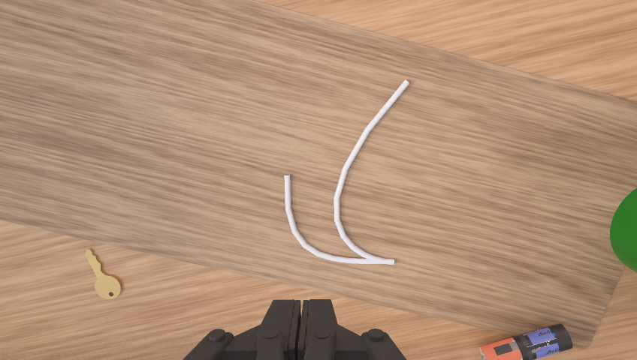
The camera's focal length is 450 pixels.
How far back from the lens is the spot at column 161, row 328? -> about 38.7 cm
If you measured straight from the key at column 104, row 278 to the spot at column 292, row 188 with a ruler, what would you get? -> about 17.4 cm
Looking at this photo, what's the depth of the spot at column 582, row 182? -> about 35.8 cm
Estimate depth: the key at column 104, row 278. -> about 37.2 cm
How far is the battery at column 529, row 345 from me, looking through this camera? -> about 37.1 cm
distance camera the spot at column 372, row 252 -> about 37.1 cm
